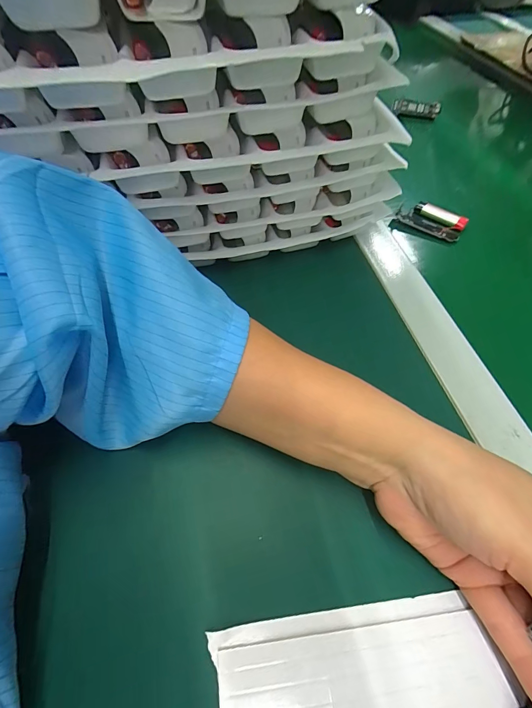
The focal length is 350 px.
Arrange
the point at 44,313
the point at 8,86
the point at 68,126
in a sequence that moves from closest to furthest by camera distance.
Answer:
the point at 44,313 < the point at 8,86 < the point at 68,126

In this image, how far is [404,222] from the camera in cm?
37.0

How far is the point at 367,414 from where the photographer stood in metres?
0.174

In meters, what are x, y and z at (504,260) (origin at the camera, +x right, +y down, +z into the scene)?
(0.550, -0.215, 0.796)

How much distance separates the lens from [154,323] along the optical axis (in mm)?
187

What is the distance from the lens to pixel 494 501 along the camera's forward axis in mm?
142

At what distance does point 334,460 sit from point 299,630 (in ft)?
0.271

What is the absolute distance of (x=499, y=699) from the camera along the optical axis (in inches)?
6.13

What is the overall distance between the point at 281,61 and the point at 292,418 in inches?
7.47

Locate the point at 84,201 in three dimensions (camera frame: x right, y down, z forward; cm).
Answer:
(-9.7, -8.2, 18.5)

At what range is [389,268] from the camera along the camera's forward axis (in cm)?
35.8

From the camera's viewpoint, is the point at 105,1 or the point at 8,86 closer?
the point at 8,86

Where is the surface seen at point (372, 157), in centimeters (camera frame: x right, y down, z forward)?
(8.4, -15.5, 27.2)

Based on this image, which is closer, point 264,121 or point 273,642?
point 273,642

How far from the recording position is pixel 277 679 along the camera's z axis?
16.0 cm

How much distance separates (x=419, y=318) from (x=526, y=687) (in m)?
0.304

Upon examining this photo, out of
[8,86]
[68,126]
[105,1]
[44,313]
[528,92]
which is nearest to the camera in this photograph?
[44,313]

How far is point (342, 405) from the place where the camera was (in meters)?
0.176

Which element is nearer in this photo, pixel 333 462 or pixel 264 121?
pixel 333 462

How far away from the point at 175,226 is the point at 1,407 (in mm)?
184

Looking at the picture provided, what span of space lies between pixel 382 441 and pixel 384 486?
26 mm

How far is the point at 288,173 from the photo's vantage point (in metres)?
0.251

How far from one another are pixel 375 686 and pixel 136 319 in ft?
0.692
